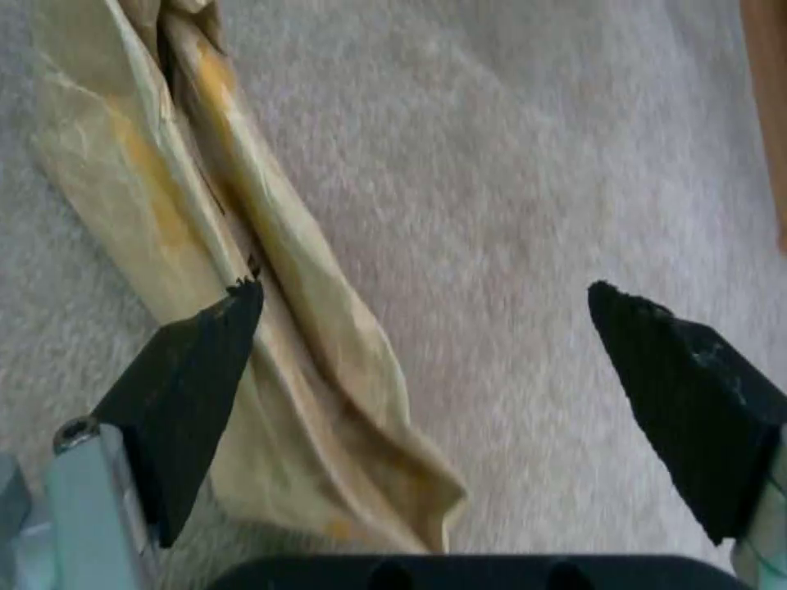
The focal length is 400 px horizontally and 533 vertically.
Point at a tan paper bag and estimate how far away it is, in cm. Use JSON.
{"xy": [154, 148], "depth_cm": 13.1}
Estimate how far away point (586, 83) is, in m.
0.341
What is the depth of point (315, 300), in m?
0.137
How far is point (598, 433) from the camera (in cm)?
27.0
